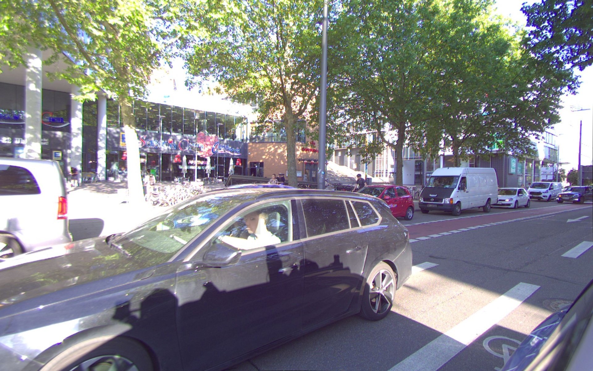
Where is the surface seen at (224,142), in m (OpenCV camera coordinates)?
(-9.83, -5.54, 44.32)

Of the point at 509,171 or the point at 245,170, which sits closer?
the point at 245,170

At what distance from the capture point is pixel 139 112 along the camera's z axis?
45.2m

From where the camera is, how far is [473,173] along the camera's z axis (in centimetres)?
1652

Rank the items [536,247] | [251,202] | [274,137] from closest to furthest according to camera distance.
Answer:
[251,202] → [536,247] → [274,137]

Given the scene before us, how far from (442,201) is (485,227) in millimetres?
4966

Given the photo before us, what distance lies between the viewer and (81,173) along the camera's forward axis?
31.5m

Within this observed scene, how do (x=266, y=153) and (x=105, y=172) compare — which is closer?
(x=105, y=172)

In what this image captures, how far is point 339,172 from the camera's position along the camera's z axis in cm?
6925

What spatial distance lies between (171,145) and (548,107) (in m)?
39.6

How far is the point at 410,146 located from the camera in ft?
113

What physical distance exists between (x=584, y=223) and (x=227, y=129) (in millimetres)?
44267

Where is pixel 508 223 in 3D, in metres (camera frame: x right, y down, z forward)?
(8.35, 1.55, 11.86)

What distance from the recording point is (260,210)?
116 inches

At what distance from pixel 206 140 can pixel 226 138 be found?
3113mm

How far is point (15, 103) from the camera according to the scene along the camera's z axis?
115 feet

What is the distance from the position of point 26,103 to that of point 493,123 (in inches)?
1517

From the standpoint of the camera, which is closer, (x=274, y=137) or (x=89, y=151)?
(x=89, y=151)

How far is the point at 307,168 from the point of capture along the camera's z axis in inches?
1990

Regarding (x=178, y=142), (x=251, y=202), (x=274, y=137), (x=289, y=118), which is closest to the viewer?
(x=251, y=202)

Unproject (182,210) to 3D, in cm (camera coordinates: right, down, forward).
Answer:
(-104, 26, 289)

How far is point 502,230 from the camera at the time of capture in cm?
1000

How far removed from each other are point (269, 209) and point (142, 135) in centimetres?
3964
